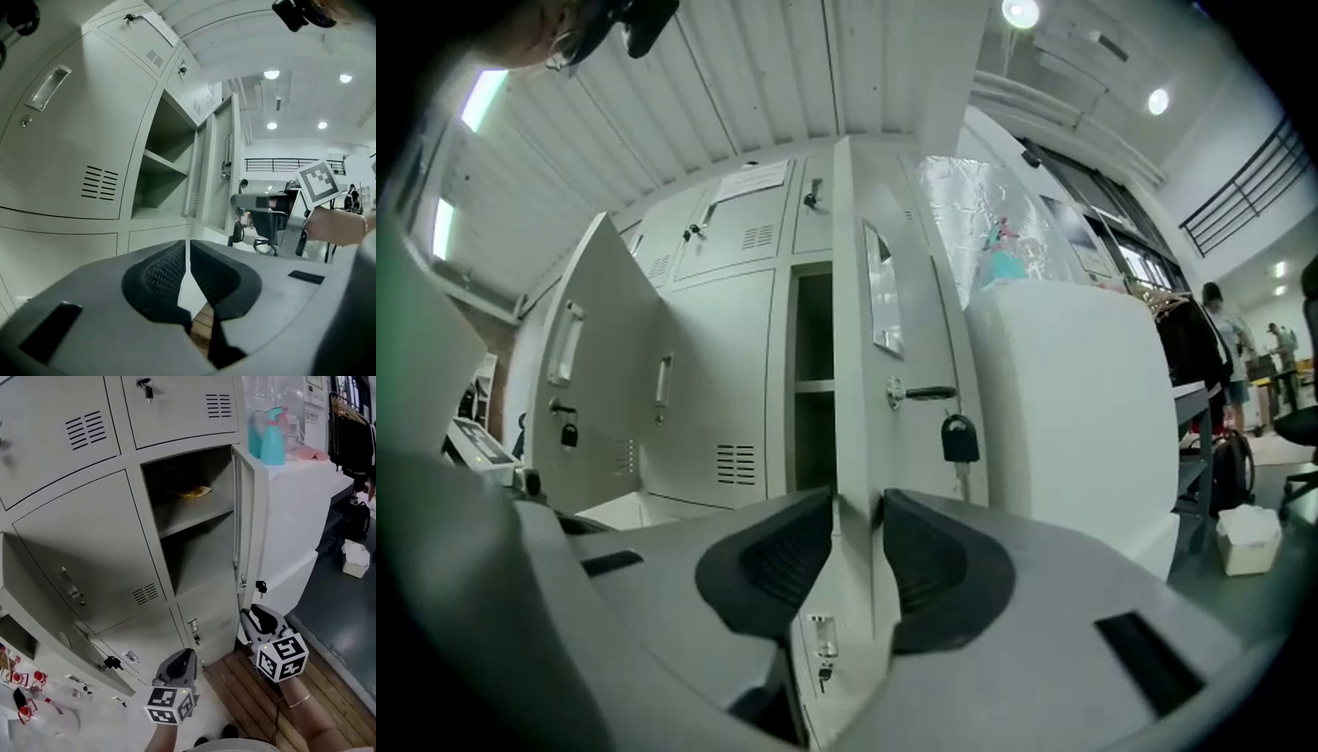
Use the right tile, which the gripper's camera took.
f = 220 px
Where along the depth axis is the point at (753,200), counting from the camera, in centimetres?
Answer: Maybe 45.5 centimetres.
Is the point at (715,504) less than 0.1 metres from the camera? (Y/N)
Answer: N
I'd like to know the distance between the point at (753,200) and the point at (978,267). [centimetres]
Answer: Around 57.3 centimetres.
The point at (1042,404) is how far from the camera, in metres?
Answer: Maybe 0.242 metres.
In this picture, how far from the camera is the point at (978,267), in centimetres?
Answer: I'd estimate 40.9 centimetres.
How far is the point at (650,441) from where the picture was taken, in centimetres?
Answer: Estimated at 33.3 centimetres.
